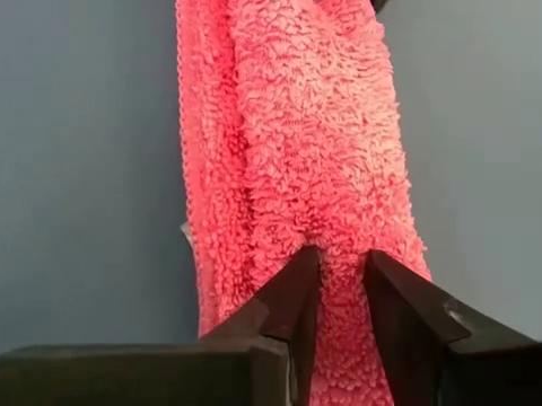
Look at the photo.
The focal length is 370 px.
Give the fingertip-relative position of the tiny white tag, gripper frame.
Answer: 1.9 inches left / 0.3 inches up / 0.4 inches forward.
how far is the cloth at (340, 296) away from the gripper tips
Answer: 0.3 inches.
